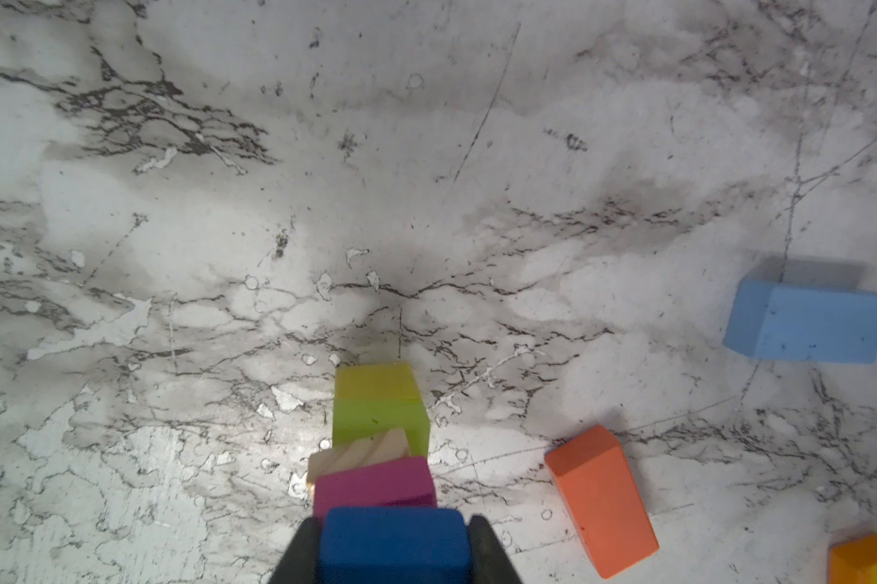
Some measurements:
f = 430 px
### State whether the yellow cube at pixel x=865, y=561 appears left or right of the gripper.
Right

### Compute the distance along the gripper's forward axis from the finger tips to the magenta cube at pixel x=393, y=483.
0.6 in

### Lateral shift needed to align the end effector with the magenta cube at pixel x=393, y=483?
Right 0.1 in

### How much more must the gripper move forward for its fingers to be level with the yellow cube at pixel x=865, y=561?
2.9 in

